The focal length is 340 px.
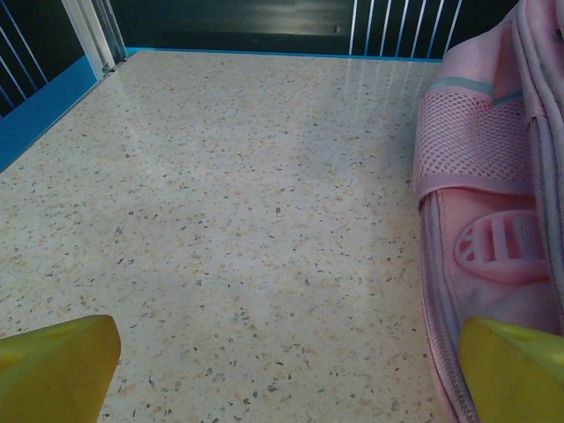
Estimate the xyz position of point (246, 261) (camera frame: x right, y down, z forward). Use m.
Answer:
(-0.021, 0.029, 0.200)

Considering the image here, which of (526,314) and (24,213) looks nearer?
(526,314)

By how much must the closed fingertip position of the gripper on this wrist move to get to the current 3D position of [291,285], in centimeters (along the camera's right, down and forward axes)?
(0.4, 0.7, 9.5)

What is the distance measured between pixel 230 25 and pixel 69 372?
0.44m

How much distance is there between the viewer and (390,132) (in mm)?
286

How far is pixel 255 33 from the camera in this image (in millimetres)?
427

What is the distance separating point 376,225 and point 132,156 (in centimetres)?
19.6

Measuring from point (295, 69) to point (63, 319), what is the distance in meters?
0.32

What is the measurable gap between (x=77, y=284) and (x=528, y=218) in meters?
0.24

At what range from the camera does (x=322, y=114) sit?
31.0 cm

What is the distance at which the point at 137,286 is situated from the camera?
19.0 cm

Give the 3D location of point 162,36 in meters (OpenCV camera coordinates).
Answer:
(-0.157, -0.230, 0.448)

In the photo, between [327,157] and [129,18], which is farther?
[129,18]

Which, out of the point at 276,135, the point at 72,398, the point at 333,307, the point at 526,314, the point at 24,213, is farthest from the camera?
the point at 276,135

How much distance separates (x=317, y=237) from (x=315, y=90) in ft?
0.62

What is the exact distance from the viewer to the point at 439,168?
18.4cm

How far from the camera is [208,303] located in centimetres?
18.2

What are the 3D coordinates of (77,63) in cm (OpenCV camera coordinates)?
(-25.4, -18.3, 42.2)

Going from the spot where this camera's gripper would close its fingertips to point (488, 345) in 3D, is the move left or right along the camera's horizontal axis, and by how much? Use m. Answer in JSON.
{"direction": "right", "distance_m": 0.048}

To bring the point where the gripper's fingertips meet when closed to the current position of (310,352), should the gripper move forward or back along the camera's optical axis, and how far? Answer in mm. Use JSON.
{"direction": "forward", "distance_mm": 69}

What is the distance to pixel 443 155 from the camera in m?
0.19

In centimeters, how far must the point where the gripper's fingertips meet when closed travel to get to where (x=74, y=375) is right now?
5.1

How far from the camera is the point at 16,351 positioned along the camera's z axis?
0.07 m

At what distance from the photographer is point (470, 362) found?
8.8 cm

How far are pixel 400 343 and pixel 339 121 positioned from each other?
0.648 ft

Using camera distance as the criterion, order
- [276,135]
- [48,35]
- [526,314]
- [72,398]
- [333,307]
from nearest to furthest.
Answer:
[72,398] < [526,314] < [333,307] < [276,135] < [48,35]

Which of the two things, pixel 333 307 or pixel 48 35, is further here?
pixel 48 35
